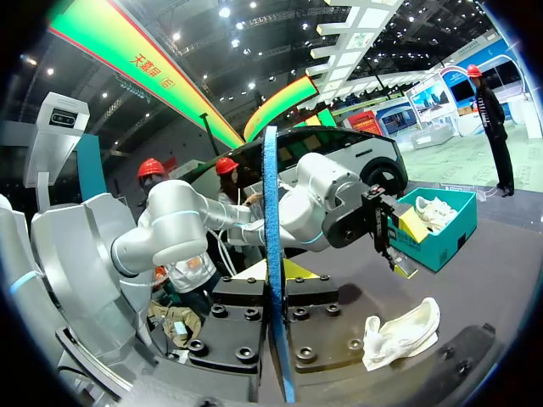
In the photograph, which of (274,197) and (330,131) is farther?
(330,131)

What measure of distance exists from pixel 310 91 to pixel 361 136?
4414 millimetres

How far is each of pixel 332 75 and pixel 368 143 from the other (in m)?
5.421

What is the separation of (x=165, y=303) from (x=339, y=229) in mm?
2591

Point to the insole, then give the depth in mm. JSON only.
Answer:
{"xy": [271, 220], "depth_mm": 93}

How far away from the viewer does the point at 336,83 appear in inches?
247.31

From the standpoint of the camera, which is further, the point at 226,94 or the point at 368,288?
the point at 226,94

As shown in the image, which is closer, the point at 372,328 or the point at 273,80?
the point at 372,328

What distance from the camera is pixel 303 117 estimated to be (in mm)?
6329

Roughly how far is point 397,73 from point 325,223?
32.284ft

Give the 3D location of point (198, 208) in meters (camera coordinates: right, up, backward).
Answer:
(-0.187, -0.032, -0.414)

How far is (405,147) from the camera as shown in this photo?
5.408 metres

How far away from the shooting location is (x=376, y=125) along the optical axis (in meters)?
6.245

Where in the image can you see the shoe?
[403, 332]

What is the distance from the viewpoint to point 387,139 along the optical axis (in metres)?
2.589

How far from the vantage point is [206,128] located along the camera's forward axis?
6152 mm

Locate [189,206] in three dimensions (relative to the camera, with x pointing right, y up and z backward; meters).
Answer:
(-0.197, -0.026, -0.380)

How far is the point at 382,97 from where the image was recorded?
21.113ft

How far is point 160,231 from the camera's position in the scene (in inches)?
12.90
